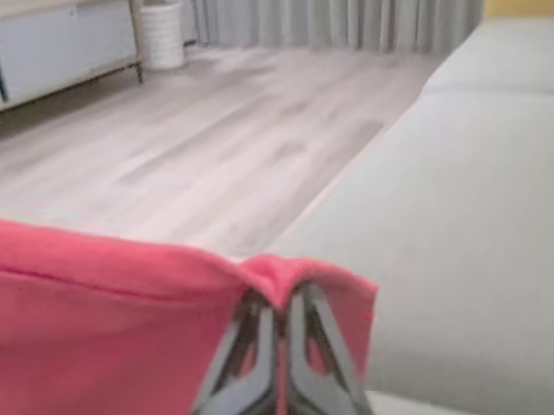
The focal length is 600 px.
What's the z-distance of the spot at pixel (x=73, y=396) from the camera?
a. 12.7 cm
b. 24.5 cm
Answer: a
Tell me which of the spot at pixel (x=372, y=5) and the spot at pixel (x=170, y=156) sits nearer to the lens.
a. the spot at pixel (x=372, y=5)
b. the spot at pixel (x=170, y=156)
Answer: b
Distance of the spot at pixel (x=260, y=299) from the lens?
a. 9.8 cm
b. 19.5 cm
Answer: a
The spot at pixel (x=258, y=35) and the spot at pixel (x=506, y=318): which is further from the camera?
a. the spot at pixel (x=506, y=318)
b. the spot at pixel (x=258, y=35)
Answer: b
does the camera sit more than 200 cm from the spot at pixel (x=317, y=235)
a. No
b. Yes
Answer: a
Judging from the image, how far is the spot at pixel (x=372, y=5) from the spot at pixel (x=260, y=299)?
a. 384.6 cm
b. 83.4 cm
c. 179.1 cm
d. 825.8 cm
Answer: a
